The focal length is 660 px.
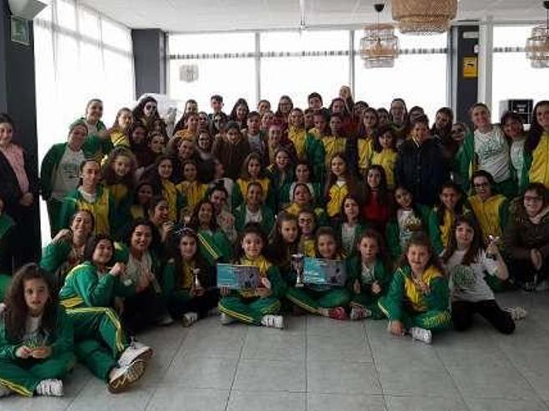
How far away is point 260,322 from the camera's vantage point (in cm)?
417

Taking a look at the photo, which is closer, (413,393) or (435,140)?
(413,393)

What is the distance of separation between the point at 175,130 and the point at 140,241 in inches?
99.9

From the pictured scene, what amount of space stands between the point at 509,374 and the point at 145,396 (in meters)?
1.83

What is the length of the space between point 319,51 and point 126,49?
357 centimetres

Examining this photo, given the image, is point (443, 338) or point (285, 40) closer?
point (443, 338)

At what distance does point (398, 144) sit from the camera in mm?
5550

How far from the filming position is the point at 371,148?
5.62 metres

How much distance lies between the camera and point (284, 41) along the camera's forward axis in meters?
12.4

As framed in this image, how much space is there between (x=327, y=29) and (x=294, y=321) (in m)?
8.50

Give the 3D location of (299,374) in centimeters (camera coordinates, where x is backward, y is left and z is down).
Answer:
(-337, -13, 87)

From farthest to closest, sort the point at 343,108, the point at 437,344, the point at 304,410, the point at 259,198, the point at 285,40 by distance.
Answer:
1. the point at 285,40
2. the point at 343,108
3. the point at 259,198
4. the point at 437,344
5. the point at 304,410

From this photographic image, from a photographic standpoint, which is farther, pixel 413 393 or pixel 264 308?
pixel 264 308

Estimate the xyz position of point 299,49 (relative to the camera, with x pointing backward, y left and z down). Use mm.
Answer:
(-12309, -473, -2928)

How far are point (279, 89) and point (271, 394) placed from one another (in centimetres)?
987

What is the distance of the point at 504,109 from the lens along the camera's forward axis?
9.58 meters

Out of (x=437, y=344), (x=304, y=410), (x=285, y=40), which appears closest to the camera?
(x=304, y=410)

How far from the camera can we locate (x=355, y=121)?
6.58m

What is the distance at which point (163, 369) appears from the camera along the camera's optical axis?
3.44 metres

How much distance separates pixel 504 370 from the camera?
3.42 metres

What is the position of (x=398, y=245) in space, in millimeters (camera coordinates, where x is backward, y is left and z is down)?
(-4977, -931, 301)

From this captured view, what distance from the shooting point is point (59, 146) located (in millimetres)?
4898

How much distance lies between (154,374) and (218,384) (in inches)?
14.7
